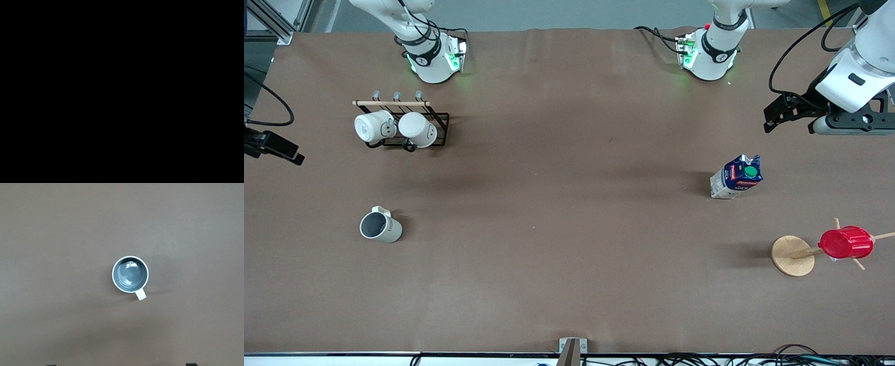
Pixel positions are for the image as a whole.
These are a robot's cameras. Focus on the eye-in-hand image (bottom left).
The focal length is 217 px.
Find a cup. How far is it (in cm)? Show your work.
Position in the image: (130, 274)
Opposite edges: (112, 275), (148, 279)
Size in the image = sqrt((148 - 112)**2 + (279 - 275)**2) = 36 px
Actual size ~ 8.8 cm
Depth = focal length * actual size / size in the image = 217 * 8.8 / 36 = 53.0 cm
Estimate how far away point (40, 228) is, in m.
0.56
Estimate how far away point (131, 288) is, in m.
0.55
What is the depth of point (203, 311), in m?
0.58
